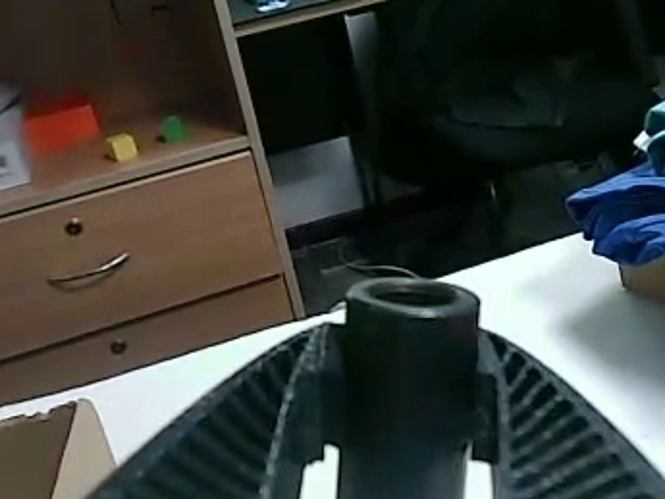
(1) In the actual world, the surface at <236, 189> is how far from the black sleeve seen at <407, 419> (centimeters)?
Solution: 88.3cm.
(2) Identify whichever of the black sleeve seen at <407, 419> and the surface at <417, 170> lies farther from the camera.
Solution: The surface at <417, 170>.
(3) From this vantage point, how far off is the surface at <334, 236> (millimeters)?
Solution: 1647mm.
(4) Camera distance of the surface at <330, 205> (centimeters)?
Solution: 162.9cm.
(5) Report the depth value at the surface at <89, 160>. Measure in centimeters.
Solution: 103.0cm.
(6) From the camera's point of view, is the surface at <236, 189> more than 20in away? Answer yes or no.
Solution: Yes.
